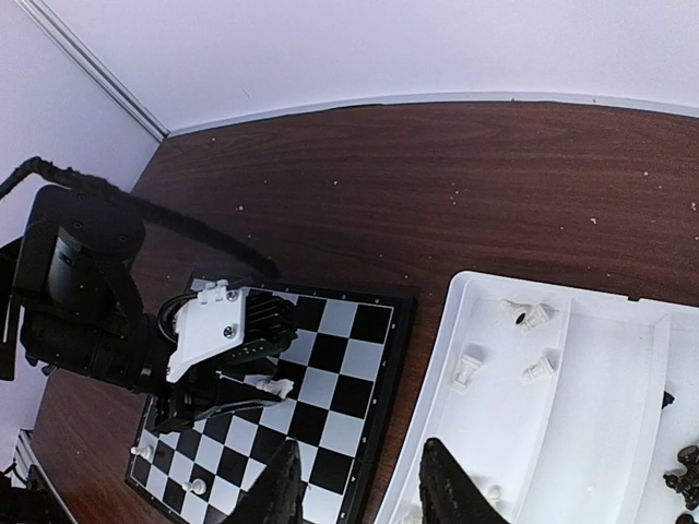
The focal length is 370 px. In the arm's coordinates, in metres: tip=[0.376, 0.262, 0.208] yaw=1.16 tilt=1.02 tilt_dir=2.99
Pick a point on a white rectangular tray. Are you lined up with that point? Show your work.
White rectangular tray: pixel (576, 444)
Going straight down, the gripper lands at: (459, 456)
Gap right in the image ≈ 0.088 m
Gap up in the image ≈ -0.006 m (as if seen from straight overhead; perspective puts the point's pixel above the landing spot)
Image right, in the arm's axes = (cos(yaw), sin(yaw)) = (cos(1.16), sin(1.16)) = (0.399, 0.917)
Image up, in the arm's axes = (-sin(yaw), cos(yaw)) = (-0.917, 0.399)
Move = gap right × image right + gap up × image up = 0.088 × (0.399, 0.917) + (-0.006) × (-0.917, 0.399) = (0.041, 0.078) m
Target = tip + move = (0.376, 0.262) + (0.041, 0.078) = (0.417, 0.340) m
Length of the move = √(0.041² + 0.078²) = 0.088 m
Lined up (within 0.02 m)? 0.088 ≥ 0.02, so no
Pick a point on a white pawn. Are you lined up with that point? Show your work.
White pawn: pixel (198, 486)
Going straight down, the gripper lands at: (459, 456)
Gap right in the image ≈ -0.235 m
Gap up in the image ≈ -0.035 m
Image right, in the arm's axes = (cos(yaw), sin(yaw)) = (cos(1.16), sin(1.16)) = (0.399, 0.917)
Image up, in the arm's axes = (-sin(yaw), cos(yaw)) = (-0.917, 0.399)
Move = gap right × image right + gap up × image up = -0.235 × (0.399, 0.917) + (-0.035) × (-0.917, 0.399) = (-0.062, -0.229) m
Target = tip + move = (0.376, 0.262) + (-0.062, -0.229) = (0.314, 0.033) m
Length of the move = √((-0.062)² + (-0.229)²) = 0.237 m
Lined up (within 0.02 m)? 0.237 ≥ 0.02, so no
